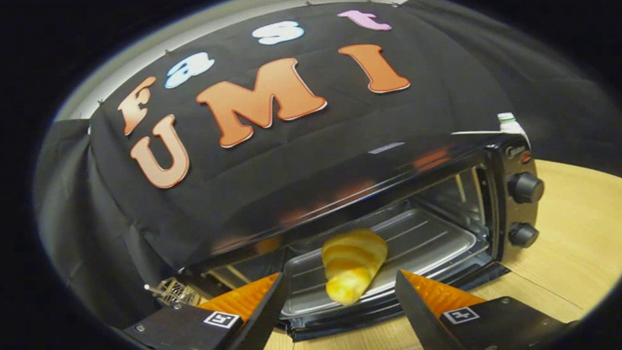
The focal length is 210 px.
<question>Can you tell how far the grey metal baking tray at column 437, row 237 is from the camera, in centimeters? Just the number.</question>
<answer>17.7</answer>
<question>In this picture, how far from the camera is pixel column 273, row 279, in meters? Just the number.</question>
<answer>0.133</answer>
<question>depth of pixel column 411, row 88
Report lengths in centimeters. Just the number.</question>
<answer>64.9</answer>
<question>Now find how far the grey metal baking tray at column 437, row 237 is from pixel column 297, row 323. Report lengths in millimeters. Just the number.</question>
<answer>186</answer>
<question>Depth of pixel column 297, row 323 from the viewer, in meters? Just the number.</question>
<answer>0.174</answer>
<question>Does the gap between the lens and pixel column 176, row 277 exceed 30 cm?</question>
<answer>No</answer>
